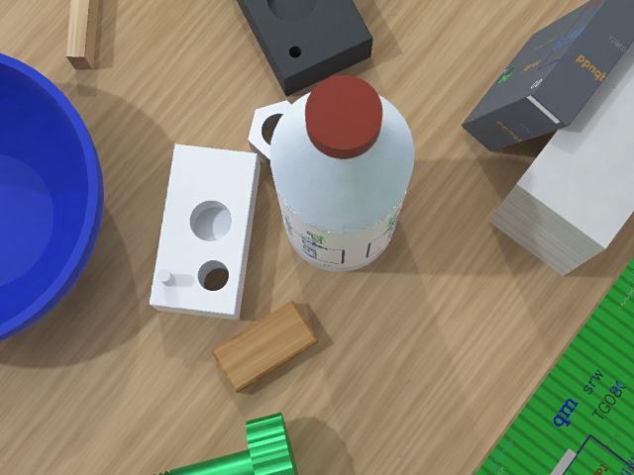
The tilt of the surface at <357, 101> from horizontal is 0 deg.
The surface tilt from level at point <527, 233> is 90 deg.
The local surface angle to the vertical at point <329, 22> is 90 deg.
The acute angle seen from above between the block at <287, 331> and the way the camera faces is 62 deg.
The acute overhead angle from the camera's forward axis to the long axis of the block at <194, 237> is 11 deg.
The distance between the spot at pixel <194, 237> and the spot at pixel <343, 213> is 13 cm.
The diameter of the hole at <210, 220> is 2 cm.
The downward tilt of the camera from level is 78 deg.
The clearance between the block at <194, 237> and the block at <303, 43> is 4 cm.
